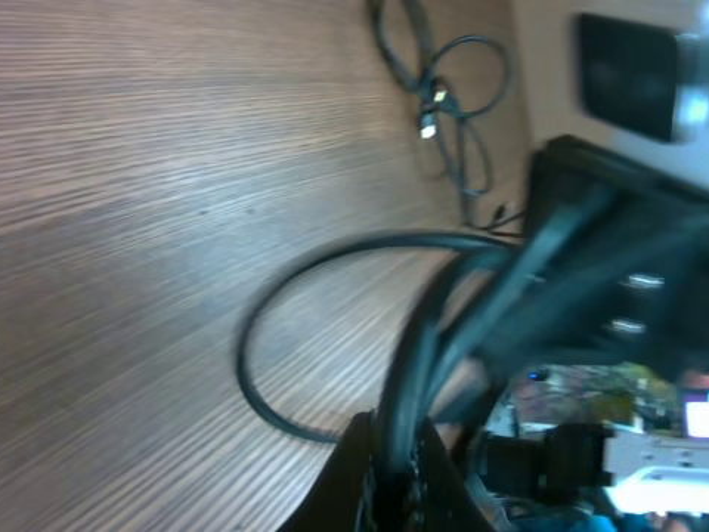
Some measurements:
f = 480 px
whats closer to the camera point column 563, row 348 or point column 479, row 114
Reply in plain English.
Point column 563, row 348 is nearer.
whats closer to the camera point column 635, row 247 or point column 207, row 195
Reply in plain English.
Point column 635, row 247 is nearer.
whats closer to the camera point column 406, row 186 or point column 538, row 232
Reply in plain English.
Point column 538, row 232 is nearer.
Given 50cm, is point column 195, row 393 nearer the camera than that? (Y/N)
Y.
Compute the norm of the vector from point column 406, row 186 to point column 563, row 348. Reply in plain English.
They're about 33.4cm apart.
